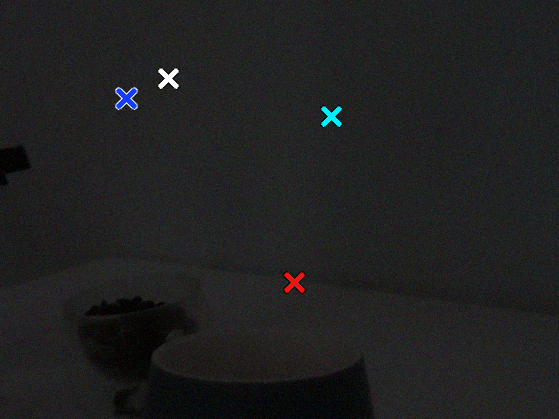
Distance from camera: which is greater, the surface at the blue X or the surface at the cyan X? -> The surface at the blue X
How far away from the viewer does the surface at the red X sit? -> About 59.9cm
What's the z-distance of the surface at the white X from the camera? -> About 63.4cm
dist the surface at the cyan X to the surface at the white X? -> About 21.8cm
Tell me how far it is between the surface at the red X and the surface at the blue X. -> About 31.9cm
